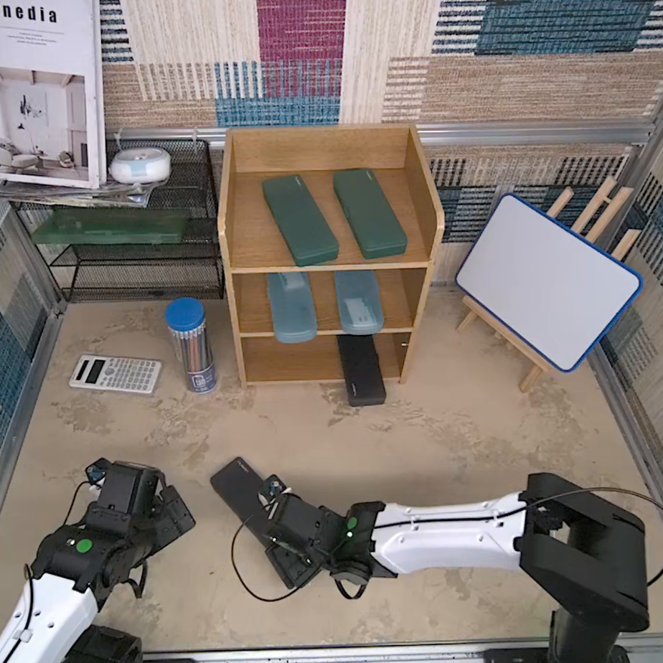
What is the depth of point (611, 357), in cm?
115.1
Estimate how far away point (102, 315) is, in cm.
120.5
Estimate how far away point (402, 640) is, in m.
0.793
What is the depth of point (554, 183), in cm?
106.7
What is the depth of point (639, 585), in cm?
47.4
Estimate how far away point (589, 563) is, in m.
0.463
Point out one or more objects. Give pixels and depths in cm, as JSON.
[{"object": "blue-lid pencil canister", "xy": [186, 318], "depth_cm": 93.3}, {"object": "wooden easel", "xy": [595, 218], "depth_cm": 91.4}, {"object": "green cutting mat", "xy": [74, 226], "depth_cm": 100.2}, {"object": "Inedia magazine", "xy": [39, 45], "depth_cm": 77.2}, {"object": "black wire rack", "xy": [113, 271], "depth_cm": 121.1}, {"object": "white board blue frame", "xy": [572, 293], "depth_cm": 89.2}]
